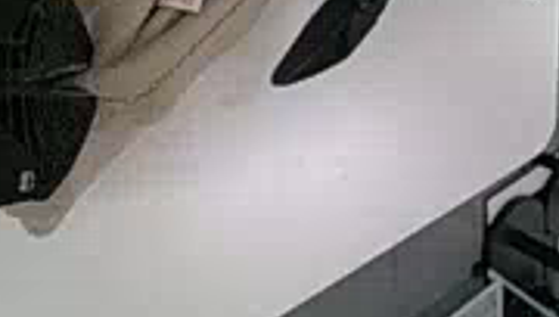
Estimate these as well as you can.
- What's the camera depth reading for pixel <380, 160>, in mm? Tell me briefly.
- 616 millimetres.
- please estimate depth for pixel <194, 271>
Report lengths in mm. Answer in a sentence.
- I'd estimate 538 millimetres.
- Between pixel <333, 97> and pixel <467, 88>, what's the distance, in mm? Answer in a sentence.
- They're about 171 millimetres apart.
